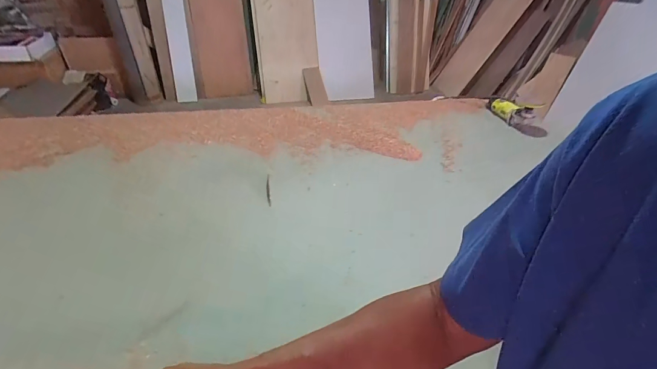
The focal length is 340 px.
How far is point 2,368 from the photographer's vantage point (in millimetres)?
581

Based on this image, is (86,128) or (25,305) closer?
(25,305)

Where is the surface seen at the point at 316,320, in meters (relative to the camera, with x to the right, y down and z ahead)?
(-0.024, 0.264, 0.661)

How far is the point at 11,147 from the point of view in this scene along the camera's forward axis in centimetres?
119.9

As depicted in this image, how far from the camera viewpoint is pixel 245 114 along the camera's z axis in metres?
1.334

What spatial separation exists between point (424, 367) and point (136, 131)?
123.9 cm

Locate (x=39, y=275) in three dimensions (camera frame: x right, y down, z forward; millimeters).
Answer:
(-520, 164, 615)

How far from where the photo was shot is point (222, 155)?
1.119 metres

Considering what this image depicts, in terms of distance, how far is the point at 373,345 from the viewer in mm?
362

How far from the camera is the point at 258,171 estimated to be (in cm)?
104.2

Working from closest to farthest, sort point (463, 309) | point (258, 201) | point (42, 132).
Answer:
point (463, 309) → point (258, 201) → point (42, 132)

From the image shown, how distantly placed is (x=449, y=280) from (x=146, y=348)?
1.710 ft

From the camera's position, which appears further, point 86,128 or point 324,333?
point 86,128

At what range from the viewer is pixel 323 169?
1051 millimetres

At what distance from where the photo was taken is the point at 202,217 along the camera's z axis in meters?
0.895

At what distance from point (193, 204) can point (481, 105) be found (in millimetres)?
1235

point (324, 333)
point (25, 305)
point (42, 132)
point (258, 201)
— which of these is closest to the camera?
point (324, 333)

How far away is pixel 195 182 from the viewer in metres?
0.967

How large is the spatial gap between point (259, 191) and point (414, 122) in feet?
2.405

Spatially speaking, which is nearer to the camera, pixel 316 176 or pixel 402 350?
pixel 402 350

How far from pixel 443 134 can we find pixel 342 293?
2.659 feet

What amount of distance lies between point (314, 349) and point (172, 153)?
0.948 metres

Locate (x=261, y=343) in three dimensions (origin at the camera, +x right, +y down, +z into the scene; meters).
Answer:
(-0.123, 0.291, 0.625)
